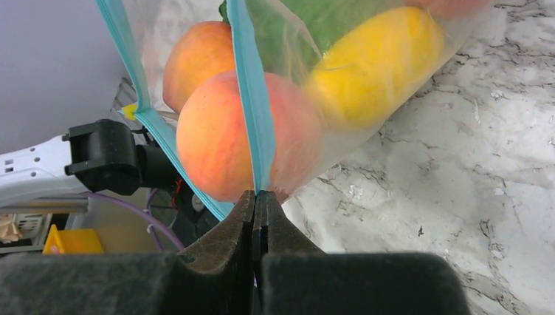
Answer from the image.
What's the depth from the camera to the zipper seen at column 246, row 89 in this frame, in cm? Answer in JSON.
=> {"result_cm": 12.5}
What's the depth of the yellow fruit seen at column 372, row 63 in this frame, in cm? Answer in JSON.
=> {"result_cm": 18.4}
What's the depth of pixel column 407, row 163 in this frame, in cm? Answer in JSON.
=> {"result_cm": 28.0}
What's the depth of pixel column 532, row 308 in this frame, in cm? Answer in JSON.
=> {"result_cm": 21.7}
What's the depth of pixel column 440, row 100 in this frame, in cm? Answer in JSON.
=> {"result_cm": 26.8}
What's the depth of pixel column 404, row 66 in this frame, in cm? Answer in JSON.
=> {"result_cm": 19.1}
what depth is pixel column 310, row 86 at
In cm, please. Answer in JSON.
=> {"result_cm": 17.6}
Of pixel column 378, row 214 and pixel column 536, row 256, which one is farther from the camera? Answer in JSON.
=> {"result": "pixel column 378, row 214"}
